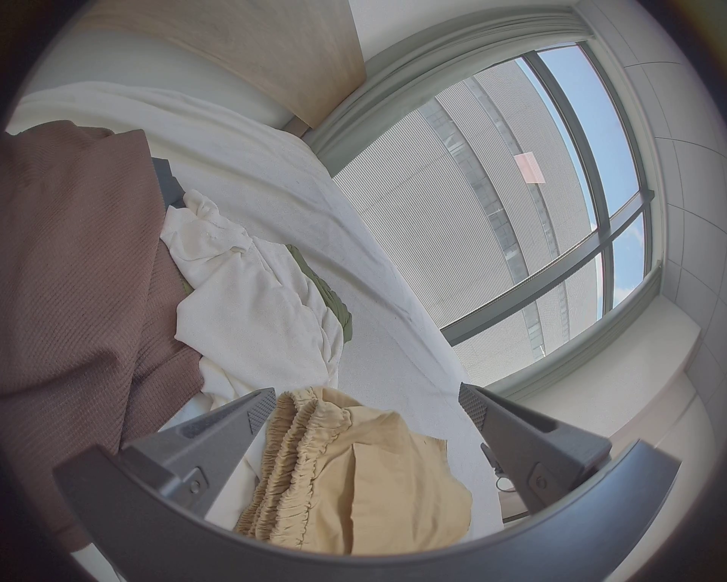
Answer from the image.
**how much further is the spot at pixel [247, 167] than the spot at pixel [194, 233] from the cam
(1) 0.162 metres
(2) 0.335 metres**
1

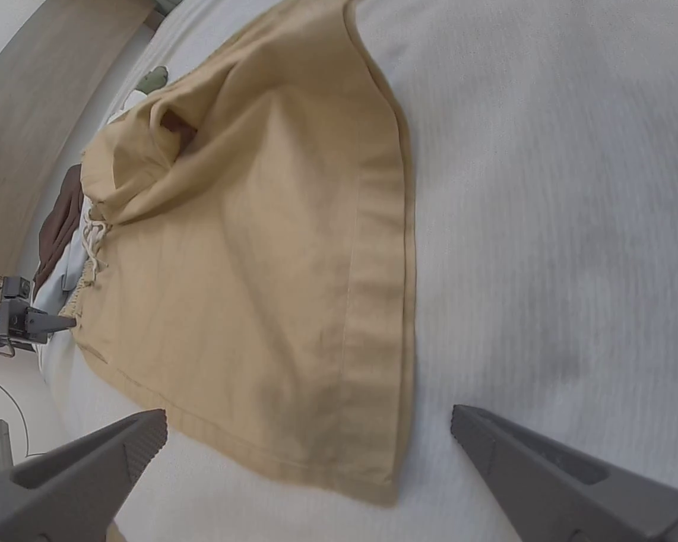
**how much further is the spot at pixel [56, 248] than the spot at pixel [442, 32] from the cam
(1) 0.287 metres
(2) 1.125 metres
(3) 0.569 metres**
1

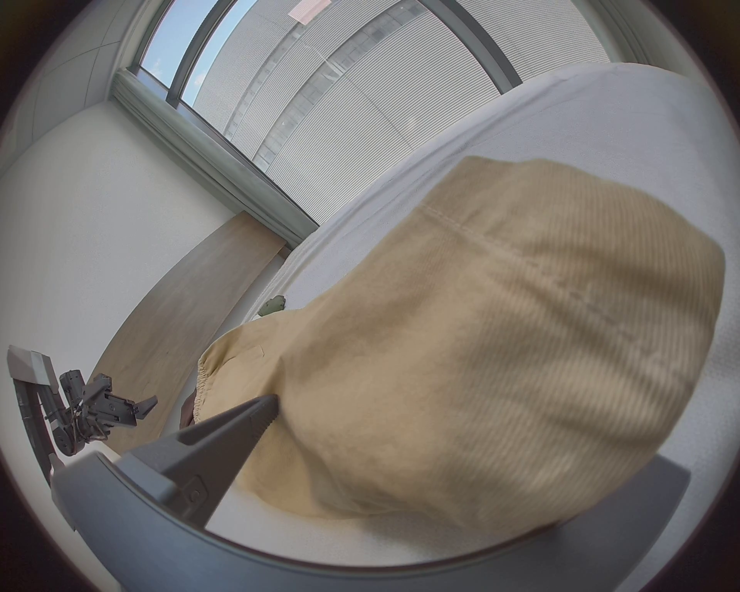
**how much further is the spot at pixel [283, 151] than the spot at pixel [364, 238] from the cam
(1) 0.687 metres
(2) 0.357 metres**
1

